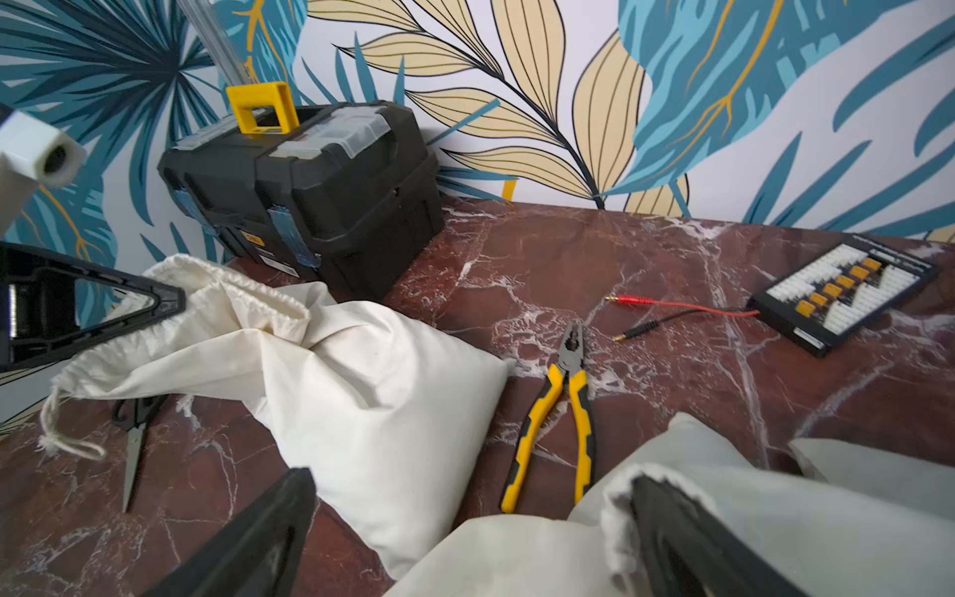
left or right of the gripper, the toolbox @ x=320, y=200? left
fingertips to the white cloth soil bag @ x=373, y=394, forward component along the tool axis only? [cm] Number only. 13
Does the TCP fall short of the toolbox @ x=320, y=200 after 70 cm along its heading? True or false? false
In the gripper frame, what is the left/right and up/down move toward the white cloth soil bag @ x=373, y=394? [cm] 7 left / 9 down
